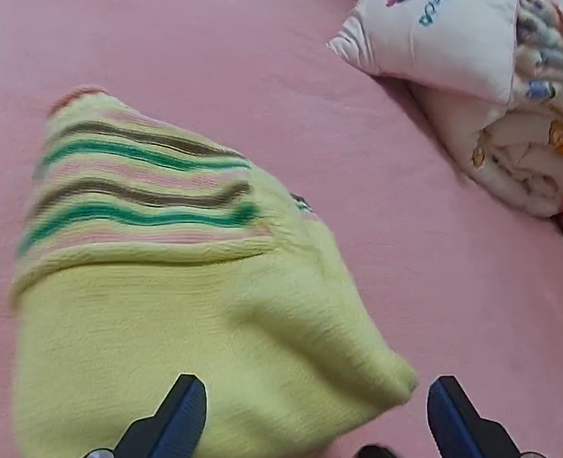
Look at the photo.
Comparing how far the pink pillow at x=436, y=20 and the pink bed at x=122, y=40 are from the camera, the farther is the pink pillow.
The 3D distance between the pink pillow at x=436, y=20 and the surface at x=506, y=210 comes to 476 mm.
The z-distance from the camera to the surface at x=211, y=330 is 144 mm.
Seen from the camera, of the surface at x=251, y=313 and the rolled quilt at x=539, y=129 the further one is the rolled quilt at x=539, y=129.
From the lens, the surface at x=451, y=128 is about 729 mm away.
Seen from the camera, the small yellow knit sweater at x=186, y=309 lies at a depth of 145 mm.
